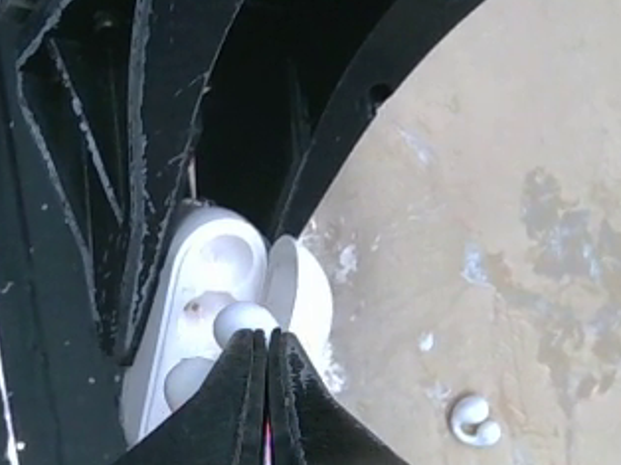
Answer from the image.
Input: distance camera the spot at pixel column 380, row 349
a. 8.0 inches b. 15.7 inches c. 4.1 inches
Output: b
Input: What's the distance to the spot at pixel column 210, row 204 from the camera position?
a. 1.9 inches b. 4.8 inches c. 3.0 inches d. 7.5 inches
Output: d
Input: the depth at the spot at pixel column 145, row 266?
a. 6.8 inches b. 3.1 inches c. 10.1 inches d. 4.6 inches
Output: a
